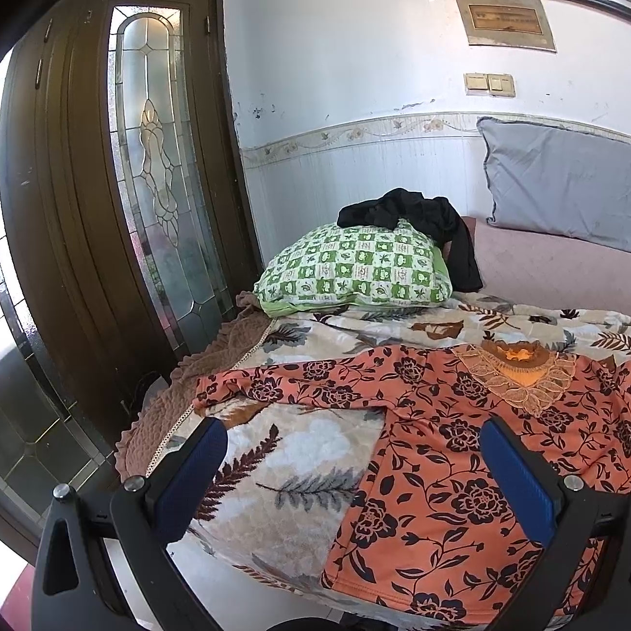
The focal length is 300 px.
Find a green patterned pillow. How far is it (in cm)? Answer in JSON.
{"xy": [383, 268], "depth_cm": 71.6}
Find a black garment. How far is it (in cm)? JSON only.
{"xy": [434, 218], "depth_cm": 78.6}
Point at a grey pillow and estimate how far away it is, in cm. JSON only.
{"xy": [553, 180], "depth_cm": 65.6}
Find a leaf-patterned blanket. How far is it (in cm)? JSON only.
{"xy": [270, 516], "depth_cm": 34.7}
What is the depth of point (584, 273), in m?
0.629
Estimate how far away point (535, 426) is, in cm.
40.5
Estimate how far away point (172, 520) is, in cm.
6.1
